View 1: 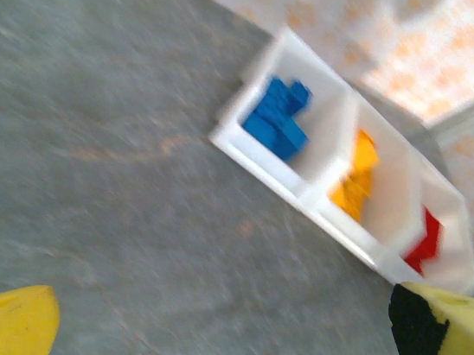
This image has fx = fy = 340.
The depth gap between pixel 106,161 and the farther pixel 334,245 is 13.3cm.
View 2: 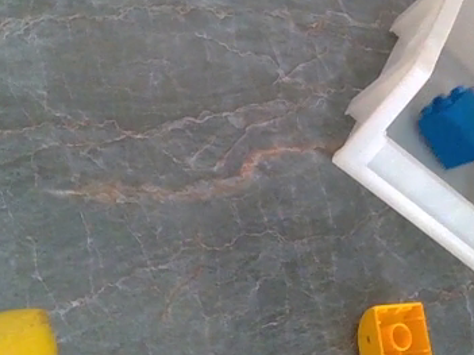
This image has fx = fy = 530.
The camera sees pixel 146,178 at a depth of 26.6cm.
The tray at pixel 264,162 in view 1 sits 34.2cm from the camera.
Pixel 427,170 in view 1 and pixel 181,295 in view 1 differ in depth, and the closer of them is pixel 181,295 in view 1.
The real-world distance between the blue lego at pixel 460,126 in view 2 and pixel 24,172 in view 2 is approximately 24.6cm.
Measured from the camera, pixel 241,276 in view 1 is 31.5cm away.
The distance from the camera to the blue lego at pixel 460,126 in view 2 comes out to 31.9cm.
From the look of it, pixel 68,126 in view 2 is 26.0cm from the camera.
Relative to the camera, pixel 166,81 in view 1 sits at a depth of 36.3cm.
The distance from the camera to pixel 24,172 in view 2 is 24.6cm.
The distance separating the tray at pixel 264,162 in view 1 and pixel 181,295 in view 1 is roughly 14.9cm.
